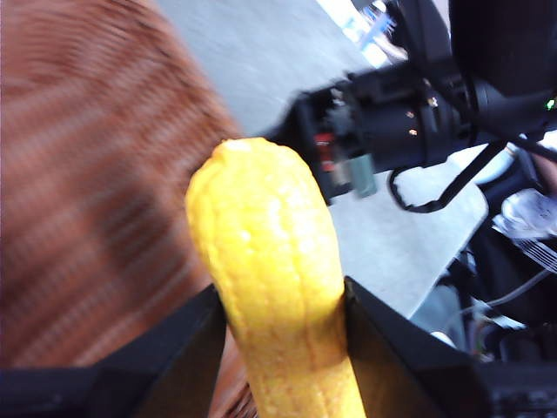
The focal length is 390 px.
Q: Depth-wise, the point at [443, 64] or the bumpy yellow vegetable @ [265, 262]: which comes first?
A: The bumpy yellow vegetable @ [265, 262] sits closer.
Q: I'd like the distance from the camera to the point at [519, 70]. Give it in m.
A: The depth is 0.213 meters.
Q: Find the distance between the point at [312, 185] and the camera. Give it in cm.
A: Maybe 9.7 centimeters.
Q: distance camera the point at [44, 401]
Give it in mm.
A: The camera is 52 millimeters from the point at [44, 401].
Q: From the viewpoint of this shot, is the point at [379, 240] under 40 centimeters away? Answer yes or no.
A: No
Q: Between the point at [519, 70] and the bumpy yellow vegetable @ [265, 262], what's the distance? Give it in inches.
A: About 7.9 inches, straight-line.
